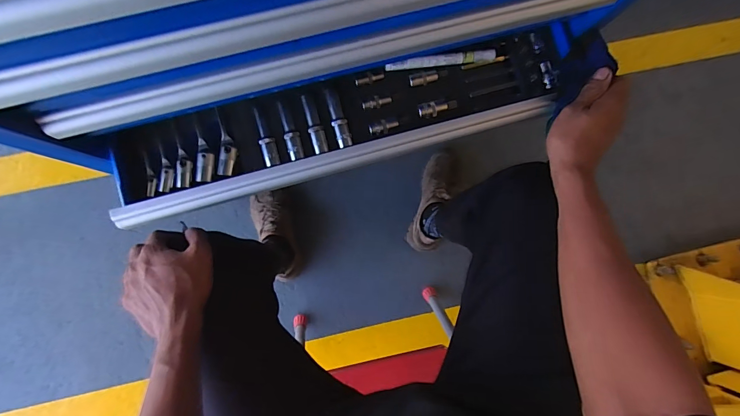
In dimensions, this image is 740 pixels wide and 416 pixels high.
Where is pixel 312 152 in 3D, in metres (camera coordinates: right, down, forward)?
(-0.075, -0.072, 0.483)

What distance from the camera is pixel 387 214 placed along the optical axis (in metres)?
1.067

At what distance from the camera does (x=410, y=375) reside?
2.489 ft

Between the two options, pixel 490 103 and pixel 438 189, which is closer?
pixel 490 103

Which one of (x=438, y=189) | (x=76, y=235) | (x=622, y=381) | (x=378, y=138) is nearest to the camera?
(x=622, y=381)

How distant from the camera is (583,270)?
1.243 feet

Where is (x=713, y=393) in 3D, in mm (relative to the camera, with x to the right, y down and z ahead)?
(903, 490, 987)

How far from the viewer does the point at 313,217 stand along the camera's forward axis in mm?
1032

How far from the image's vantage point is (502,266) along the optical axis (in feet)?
1.683

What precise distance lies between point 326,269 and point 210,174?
2.029ft

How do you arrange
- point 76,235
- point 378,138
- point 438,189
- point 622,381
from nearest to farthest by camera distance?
1. point 622,381
2. point 378,138
3. point 438,189
4. point 76,235

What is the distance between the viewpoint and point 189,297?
16.71 inches

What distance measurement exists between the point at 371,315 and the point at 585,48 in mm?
817

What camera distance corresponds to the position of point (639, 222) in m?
1.239

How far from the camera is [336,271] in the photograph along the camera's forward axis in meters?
1.056

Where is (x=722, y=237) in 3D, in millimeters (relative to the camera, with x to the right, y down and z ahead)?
(1097, 93, 1167)

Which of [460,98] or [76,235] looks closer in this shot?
[460,98]

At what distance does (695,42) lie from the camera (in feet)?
3.578

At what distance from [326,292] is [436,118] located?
684mm

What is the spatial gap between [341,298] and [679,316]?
3.356 ft

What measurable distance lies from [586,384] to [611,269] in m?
0.109

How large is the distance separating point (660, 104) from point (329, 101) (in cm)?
123.5

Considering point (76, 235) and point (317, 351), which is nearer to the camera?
point (317, 351)
